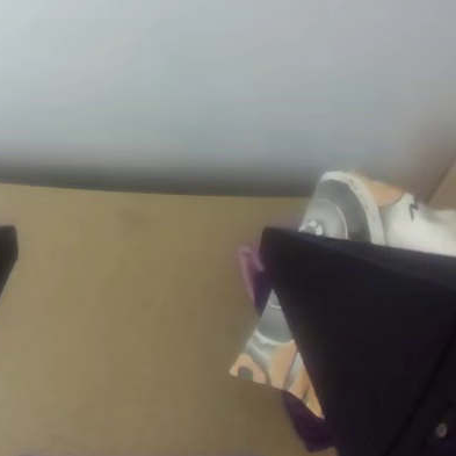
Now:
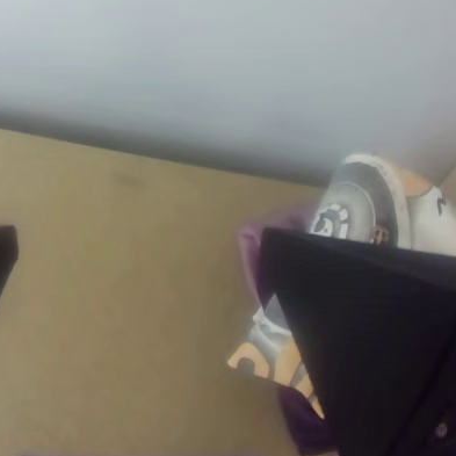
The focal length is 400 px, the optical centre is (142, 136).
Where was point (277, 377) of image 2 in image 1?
[273, 383]
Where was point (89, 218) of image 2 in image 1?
[99, 256]
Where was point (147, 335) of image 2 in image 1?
[158, 354]
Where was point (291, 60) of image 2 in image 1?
[274, 80]
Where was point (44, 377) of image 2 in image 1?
[69, 398]
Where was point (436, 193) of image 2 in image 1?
[409, 199]
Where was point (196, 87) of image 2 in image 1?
[189, 119]
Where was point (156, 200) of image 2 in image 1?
[158, 231]
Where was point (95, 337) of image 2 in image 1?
[111, 360]
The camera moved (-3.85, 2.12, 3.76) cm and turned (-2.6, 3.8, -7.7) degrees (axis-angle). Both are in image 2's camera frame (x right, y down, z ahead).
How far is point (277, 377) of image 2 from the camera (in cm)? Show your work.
Match in image 1: (273, 383)
Lens distortion: too large to triangulate
Depth ~ 23.4 cm
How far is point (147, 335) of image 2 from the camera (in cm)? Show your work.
Match in image 1: (158, 354)
Lens distortion: too large to triangulate
Depth ~ 30.0 cm
